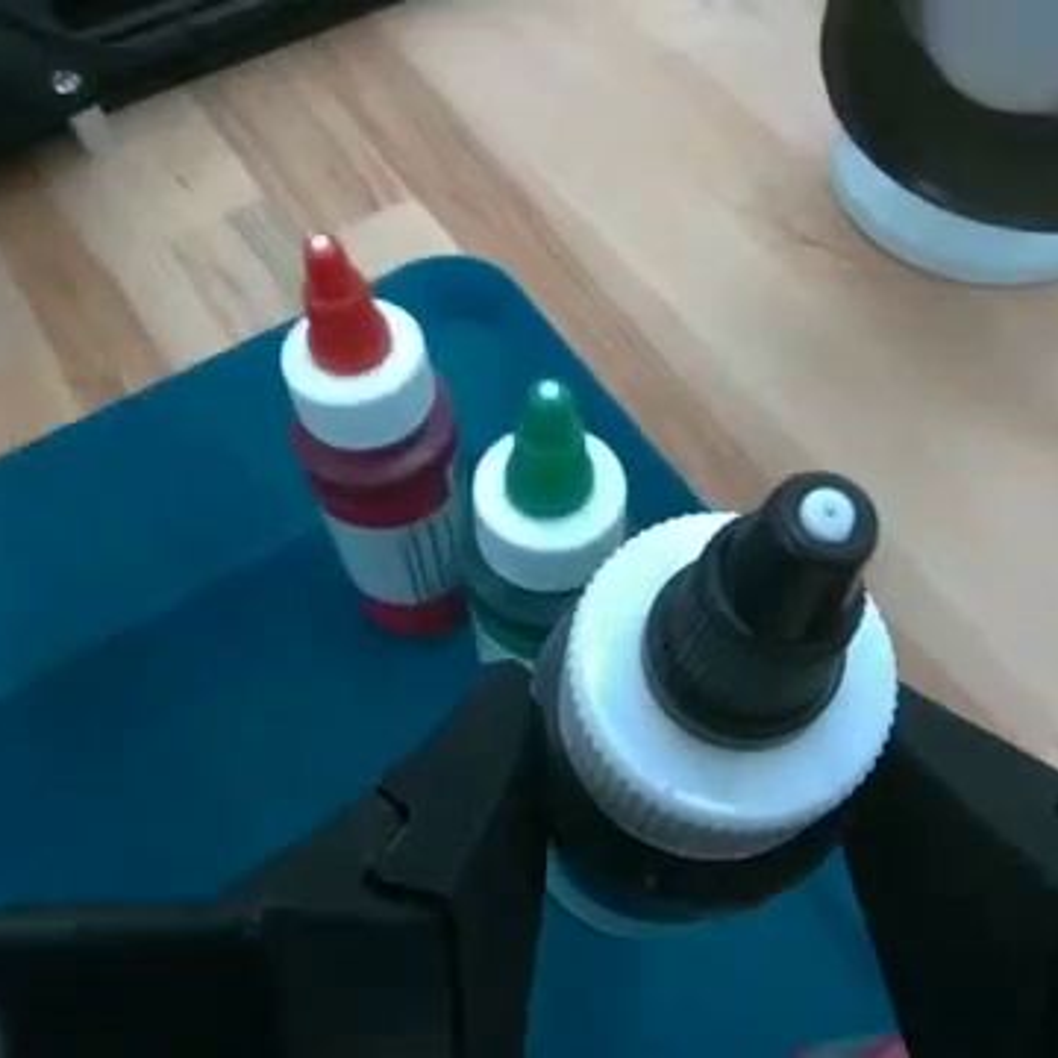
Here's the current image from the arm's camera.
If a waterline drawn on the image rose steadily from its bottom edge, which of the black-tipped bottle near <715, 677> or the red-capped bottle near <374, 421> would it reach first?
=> The black-tipped bottle
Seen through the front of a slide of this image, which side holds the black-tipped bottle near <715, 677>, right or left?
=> Right
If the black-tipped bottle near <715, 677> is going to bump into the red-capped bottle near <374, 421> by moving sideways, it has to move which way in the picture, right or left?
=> Left
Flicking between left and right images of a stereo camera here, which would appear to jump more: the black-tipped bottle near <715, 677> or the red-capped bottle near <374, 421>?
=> The black-tipped bottle
